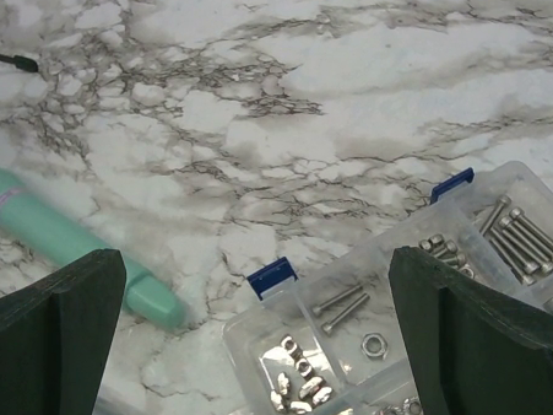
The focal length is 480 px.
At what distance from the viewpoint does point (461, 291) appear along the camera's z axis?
10.2 centimetres

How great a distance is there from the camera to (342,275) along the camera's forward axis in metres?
0.303

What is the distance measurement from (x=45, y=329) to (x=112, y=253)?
0.139 ft

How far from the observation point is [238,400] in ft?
0.949

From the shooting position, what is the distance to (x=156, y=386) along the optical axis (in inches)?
12.05

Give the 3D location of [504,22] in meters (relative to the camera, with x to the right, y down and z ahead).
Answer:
(0.179, -0.145, 0.372)

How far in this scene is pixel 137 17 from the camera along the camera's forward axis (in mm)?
491

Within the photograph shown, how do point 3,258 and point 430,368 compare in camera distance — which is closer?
point 430,368

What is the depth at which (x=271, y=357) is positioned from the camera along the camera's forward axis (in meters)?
0.295

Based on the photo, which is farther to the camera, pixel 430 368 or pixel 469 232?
pixel 469 232

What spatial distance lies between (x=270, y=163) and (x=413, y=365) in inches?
9.85

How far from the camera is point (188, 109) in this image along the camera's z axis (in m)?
0.412

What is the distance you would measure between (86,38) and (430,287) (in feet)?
1.607

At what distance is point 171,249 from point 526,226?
9.29 inches

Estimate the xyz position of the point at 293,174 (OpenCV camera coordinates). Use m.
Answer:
(0.013, -0.024, 0.355)

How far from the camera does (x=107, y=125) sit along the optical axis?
427 millimetres

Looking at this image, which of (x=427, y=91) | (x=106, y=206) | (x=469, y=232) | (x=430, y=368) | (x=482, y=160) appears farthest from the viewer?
(x=106, y=206)

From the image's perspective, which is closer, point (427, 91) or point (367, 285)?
point (367, 285)

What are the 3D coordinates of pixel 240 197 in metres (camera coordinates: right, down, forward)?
(-0.026, -0.008, 0.357)

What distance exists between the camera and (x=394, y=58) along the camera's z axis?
0.382 m

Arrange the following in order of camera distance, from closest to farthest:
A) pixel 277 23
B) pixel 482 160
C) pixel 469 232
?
pixel 469 232 → pixel 482 160 → pixel 277 23

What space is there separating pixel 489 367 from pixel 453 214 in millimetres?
199

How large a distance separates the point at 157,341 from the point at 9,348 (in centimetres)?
24.5
